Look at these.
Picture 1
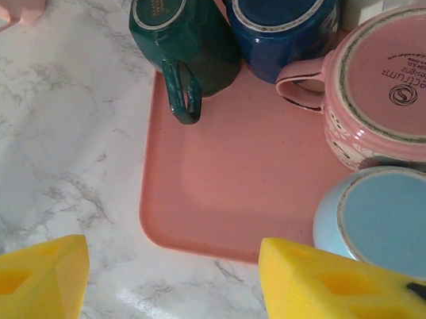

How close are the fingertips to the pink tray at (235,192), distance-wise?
21.4 cm
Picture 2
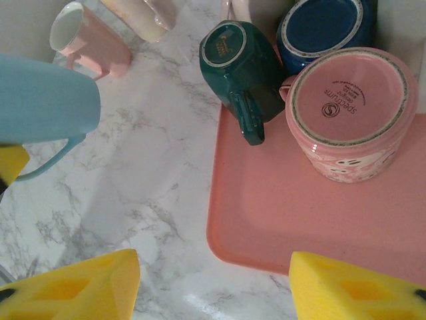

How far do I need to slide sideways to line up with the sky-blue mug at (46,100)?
14.9 cm to the left
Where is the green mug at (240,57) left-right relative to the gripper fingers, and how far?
2.3 cm to the right
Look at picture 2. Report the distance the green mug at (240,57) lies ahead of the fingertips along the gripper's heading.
18.8 cm
